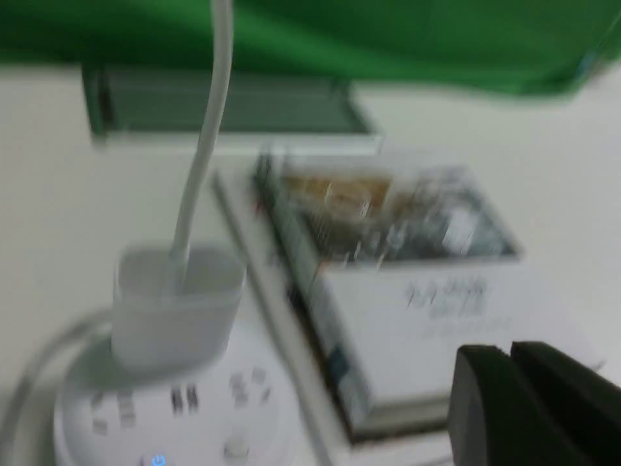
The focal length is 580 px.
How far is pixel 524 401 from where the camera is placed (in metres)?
0.096

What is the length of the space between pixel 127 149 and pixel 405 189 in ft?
0.768

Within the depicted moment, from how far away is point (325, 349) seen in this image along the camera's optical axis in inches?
14.95

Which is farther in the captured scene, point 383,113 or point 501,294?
point 383,113

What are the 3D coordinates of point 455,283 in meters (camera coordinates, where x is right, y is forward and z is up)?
(0.101, 0.414, -0.035)

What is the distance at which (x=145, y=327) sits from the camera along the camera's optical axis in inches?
11.65

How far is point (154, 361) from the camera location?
31.2 cm

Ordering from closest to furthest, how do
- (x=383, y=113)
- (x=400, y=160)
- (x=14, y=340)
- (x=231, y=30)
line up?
(x=231, y=30) < (x=14, y=340) < (x=400, y=160) < (x=383, y=113)

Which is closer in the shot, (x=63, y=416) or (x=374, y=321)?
(x=63, y=416)

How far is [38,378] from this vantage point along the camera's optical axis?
333 millimetres

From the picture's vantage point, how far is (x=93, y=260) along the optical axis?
402 mm

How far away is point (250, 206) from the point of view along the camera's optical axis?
46.8cm

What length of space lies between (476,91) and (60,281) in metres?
0.516

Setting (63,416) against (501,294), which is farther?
(501,294)

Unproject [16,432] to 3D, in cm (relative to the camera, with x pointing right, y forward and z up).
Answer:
(-15.9, 30.9, -10.8)

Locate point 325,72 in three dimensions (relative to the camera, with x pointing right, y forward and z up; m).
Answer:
(0.016, 0.640, 0.175)

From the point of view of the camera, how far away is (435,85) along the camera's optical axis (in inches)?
27.06

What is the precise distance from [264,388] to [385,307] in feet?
0.328

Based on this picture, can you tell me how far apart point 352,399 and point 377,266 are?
97mm

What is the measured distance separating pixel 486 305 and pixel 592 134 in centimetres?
38.7

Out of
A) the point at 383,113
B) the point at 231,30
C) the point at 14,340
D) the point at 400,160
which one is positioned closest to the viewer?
the point at 231,30

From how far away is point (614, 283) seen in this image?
520 millimetres
